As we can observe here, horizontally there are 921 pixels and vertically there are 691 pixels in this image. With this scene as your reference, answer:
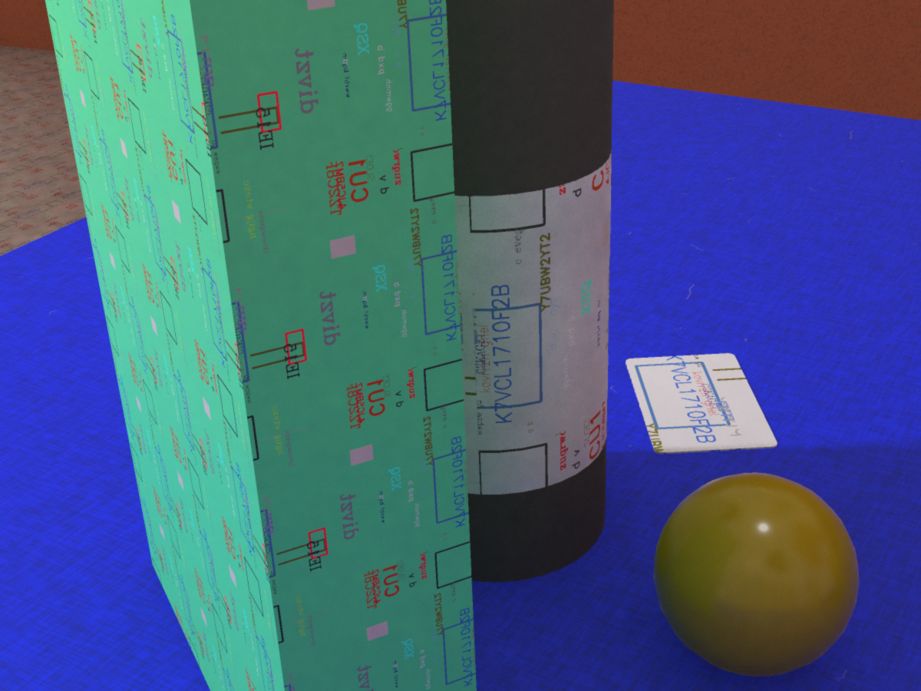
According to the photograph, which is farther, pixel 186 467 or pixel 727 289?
pixel 727 289

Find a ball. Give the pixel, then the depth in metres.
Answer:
[756,574], 0.392 metres

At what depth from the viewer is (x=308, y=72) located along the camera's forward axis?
0.248 meters

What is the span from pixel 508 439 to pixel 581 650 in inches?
3.06

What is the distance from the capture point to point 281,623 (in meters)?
0.302

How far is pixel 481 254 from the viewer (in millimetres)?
415

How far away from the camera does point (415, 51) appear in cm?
25.7

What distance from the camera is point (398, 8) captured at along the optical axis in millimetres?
251

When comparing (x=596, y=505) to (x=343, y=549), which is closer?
(x=343, y=549)

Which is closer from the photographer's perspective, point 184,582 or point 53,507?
point 184,582

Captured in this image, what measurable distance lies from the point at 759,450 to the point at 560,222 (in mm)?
186

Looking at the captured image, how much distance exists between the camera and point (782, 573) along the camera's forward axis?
0.391 m

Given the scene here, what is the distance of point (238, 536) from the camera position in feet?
1.039

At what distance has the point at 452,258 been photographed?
0.281 m

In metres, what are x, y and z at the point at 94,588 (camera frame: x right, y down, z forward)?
(-0.140, 0.093, 0.484)

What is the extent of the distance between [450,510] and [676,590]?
12.7 centimetres

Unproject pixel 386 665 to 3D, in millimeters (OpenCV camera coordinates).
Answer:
(-19, 81, 322)

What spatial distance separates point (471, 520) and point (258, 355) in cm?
21.2
